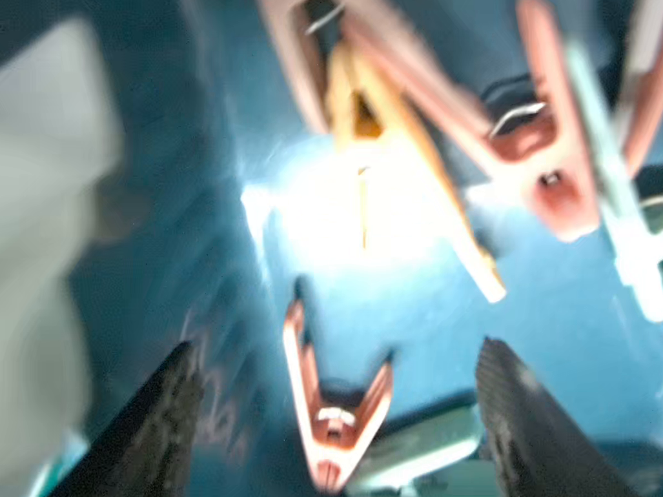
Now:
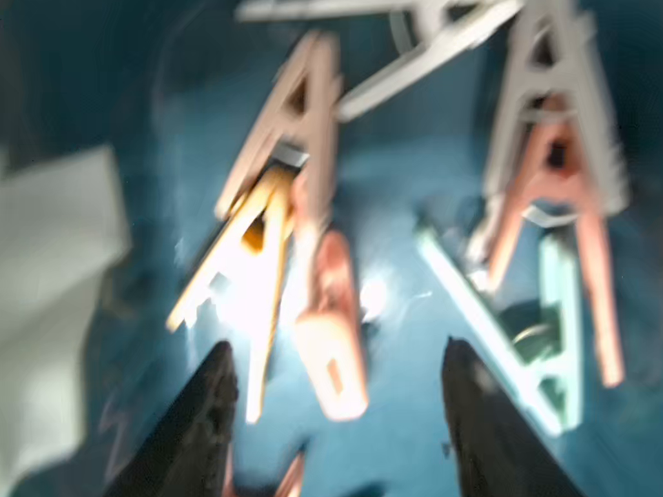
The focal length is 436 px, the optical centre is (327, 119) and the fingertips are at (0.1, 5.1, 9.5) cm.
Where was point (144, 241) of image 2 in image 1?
[196, 155]
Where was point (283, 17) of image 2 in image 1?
out of view
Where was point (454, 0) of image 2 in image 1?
out of view
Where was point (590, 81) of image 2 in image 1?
out of view
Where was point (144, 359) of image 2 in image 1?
[216, 276]
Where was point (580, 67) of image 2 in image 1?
out of view
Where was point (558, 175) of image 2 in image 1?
out of view
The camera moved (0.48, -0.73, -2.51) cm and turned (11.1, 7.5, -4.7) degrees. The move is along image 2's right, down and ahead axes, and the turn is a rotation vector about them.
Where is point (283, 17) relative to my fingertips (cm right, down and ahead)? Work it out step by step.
In image 1: out of view, so can't triangulate
Depth by eye: about 13.0 cm
Right of the camera: about -1.3 cm
Down from the camera: about -2.8 cm
From the fingertips = (right, down, depth) - fingertips = (-1.3, -2.8, 13.0) - (0.1, 5.1, 9.5) = (-1.4, -7.9, 3.5) cm
Between the fingers? no
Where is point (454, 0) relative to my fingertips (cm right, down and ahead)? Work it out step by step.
In image 1: out of view, so can't triangulate
Depth by eye: about 11.8 cm
Right of the camera: about 3.4 cm
Down from the camera: about -3.0 cm
From the fingertips = (right, down, depth) - fingertips = (3.4, -3.0, 11.8) - (0.1, 5.1, 9.5) = (3.3, -8.1, 2.3) cm
Between the fingers? no
